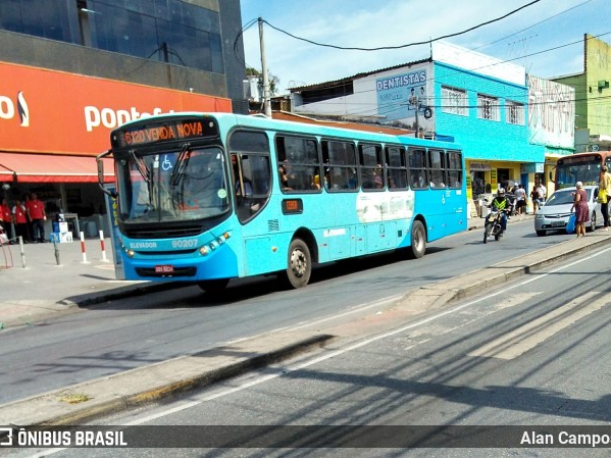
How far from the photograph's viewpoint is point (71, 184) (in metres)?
23.6

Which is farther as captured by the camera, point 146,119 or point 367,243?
point 367,243

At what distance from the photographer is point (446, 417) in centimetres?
435

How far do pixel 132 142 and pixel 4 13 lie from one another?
13966 mm

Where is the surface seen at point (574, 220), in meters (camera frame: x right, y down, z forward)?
(8.83, -0.27, 18.25)

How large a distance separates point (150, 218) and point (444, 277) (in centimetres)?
591

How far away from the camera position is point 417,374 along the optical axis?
17.7 ft

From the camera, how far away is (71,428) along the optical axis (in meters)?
4.33

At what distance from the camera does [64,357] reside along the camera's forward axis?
22.5ft

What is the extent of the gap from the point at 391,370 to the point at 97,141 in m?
20.2

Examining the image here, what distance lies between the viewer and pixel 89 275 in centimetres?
1432

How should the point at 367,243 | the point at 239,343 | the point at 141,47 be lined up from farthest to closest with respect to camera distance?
the point at 141,47, the point at 367,243, the point at 239,343

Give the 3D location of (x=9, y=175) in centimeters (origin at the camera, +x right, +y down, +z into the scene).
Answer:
(-946, -170, 1757)

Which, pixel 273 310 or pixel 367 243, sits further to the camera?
pixel 367 243

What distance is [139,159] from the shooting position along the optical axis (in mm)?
10151

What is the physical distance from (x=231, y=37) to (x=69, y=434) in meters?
33.6

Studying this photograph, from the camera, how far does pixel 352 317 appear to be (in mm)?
8189

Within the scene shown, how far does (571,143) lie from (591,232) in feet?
112

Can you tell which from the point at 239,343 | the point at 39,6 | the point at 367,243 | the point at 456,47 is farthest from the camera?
the point at 456,47

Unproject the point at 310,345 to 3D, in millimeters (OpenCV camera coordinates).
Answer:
(60, 1369, 6509)

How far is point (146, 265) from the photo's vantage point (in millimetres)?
10067

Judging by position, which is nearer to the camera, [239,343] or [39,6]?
[239,343]

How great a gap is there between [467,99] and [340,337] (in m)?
30.8
